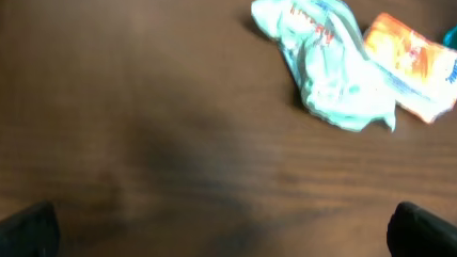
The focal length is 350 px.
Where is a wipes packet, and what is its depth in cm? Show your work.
Position in the image: (303, 18)
Edges: (296, 81), (362, 43)
Size in pixels = sqrt((362 - 296)^2 + (81 - 43)^2) = 76 px
Real size: about 4.9 cm
Depth = focal length * real size / size in pixels = 350 * 4.9 / 76 = 22.6 cm
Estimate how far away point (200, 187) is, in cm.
20.0
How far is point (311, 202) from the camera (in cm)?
20.6
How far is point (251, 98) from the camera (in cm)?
23.7
